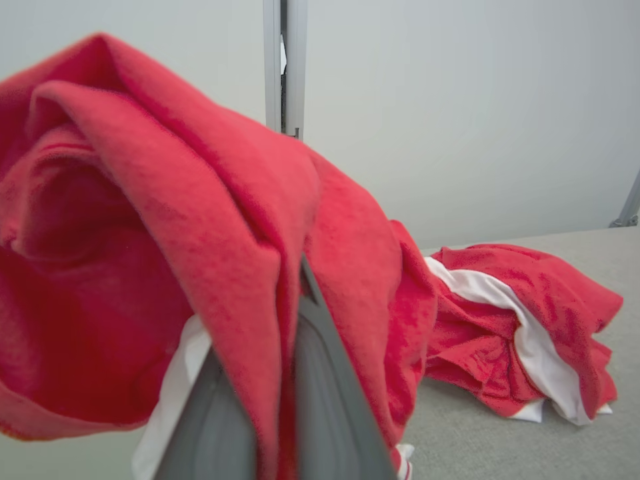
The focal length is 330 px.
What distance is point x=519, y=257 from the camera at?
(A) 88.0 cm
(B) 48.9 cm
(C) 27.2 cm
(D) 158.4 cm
(C)
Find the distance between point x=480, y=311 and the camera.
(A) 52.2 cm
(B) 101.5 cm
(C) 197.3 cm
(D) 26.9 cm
(D)
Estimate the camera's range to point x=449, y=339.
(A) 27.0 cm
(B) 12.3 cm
(A)
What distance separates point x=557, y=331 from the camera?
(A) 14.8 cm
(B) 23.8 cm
(B)
